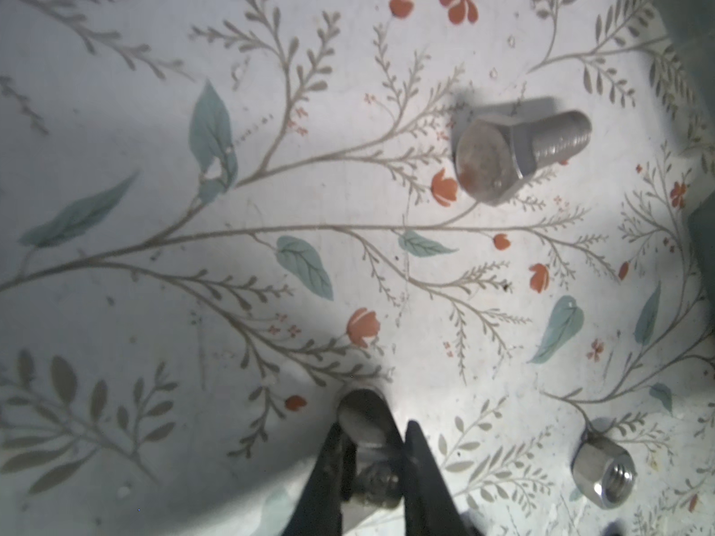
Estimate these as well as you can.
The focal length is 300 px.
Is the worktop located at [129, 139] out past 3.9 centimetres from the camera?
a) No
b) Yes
b

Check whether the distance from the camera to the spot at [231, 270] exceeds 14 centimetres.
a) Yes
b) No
b

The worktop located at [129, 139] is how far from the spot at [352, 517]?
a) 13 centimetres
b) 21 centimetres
a

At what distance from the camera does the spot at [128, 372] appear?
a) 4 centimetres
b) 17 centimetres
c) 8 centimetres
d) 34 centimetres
c

